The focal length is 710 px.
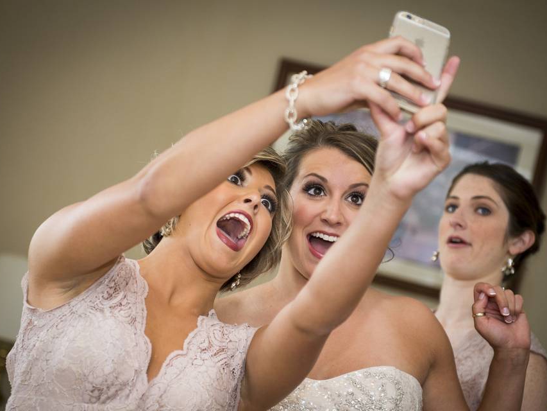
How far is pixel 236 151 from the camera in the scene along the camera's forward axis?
1158mm

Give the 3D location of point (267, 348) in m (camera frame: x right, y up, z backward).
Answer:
(-0.01, -0.28, -1.41)

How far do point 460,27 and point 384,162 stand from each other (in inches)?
121

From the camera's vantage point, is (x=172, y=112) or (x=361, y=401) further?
(x=172, y=112)

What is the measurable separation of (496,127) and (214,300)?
2509mm

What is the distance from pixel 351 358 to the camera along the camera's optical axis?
6.29 ft

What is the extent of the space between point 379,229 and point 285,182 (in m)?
0.93

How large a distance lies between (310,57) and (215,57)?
532mm

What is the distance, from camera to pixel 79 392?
4.61 ft

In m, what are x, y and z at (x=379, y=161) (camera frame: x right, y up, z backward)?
(0.17, 0.07, -1.16)

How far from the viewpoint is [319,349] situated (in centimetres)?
133

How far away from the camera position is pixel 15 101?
13.1 feet

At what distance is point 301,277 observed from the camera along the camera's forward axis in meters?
2.04

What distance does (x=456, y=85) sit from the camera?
3.91m

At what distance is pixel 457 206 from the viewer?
2.74 meters

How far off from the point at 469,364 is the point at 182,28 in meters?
2.50

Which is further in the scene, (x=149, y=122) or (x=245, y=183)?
(x=149, y=122)

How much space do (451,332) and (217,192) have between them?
1316 millimetres

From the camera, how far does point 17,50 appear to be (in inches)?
158

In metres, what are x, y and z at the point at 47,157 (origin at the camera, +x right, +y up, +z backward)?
(-1.27, 0.27, -3.98)

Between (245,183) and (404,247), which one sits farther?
(404,247)
